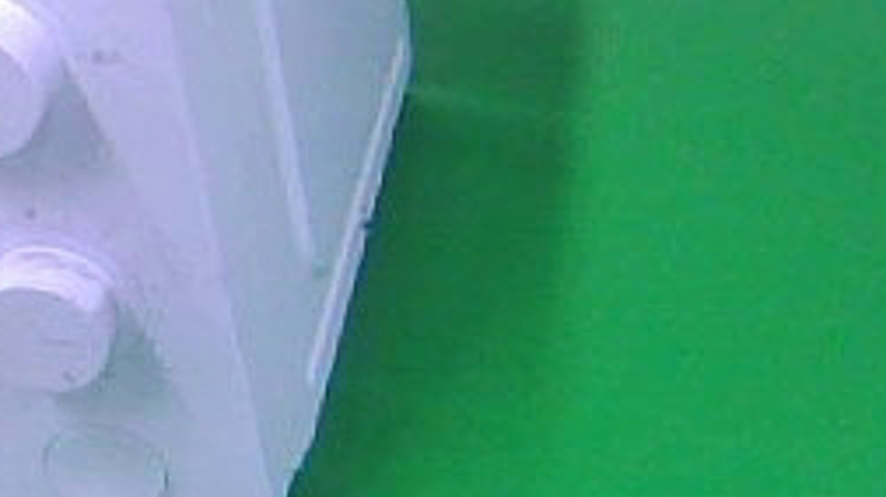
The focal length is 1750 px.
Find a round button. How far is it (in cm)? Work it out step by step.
Pixel: (103, 470)
Edges: (47, 474), (166, 474)
Span in the image = 166 - 47 = 119 px
Physical span: about 3.5 cm
Distance from the camera = focal length * physical span / span in the image = 1750 * 3.5 / 119 = 51.5 cm
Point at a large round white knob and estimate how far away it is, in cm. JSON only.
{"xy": [40, 302], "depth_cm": 44.3}
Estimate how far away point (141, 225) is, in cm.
44.6
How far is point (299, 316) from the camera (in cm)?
53.6
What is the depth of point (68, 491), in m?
0.506
